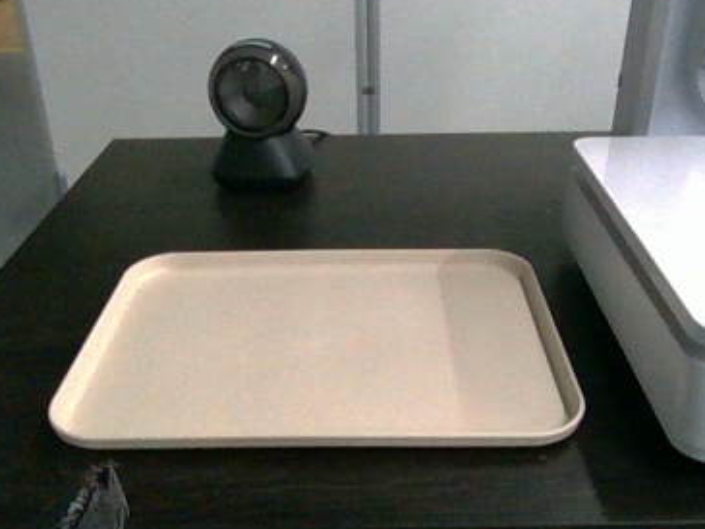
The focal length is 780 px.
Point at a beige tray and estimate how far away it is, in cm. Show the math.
Pixel: (271, 348)
Opposite edges: (81, 351), (560, 346)
Apparent size = √((560 - 81)² + (351 - 346)²) = 479 px
Real size ≈ 30.2 cm
Depth = focal length · real size / apparent size = 780 · 30.2 / 479 = 49.2 cm
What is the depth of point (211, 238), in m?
0.659
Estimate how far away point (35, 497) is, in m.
0.399
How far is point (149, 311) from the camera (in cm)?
55.2
